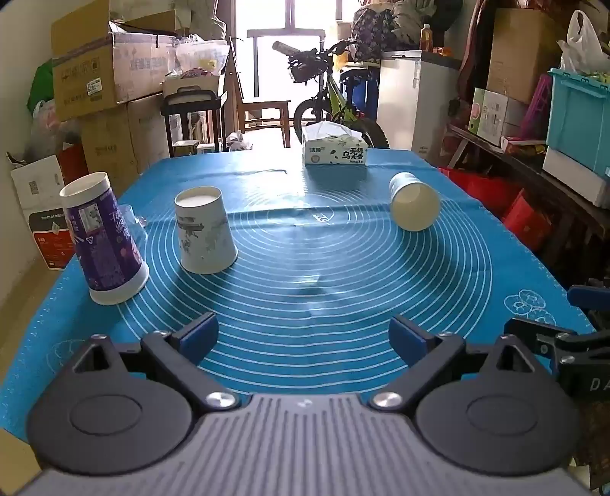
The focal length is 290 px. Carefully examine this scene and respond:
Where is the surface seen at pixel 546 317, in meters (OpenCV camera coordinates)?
(0.279, 0.079, 0.235)

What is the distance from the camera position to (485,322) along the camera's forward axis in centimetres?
24.0

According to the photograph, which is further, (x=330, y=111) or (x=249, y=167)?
(x=330, y=111)

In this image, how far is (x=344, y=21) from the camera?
1983 mm

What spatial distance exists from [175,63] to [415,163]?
32.67 inches

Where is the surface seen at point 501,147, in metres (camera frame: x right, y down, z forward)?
(0.752, -0.391, 0.852)

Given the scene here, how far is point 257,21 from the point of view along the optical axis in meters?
2.27

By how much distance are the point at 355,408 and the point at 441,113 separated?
1645 mm

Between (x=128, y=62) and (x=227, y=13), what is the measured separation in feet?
5.48

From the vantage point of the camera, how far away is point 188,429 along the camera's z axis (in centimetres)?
4.8

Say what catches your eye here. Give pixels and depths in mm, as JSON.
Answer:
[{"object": "tissue box", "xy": [335, 147], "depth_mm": 565}, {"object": "purple cup", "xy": [103, 239], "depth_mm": 222}, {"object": "white cabinet", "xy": [415, 103], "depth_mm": 1327}, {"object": "white printed cup", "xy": [204, 231], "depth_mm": 276}, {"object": "bicycle", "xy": [327, 95], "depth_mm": 1432}, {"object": "blue paper cup", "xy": [413, 200], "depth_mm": 351}]

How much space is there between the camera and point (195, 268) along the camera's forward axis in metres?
0.30

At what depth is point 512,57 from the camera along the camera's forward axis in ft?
2.32

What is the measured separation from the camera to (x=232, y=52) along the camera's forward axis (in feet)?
5.28

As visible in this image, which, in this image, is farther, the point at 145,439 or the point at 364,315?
the point at 364,315

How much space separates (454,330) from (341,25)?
8.963 feet

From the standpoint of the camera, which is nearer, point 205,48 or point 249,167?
point 249,167

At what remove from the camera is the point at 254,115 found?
8.798ft
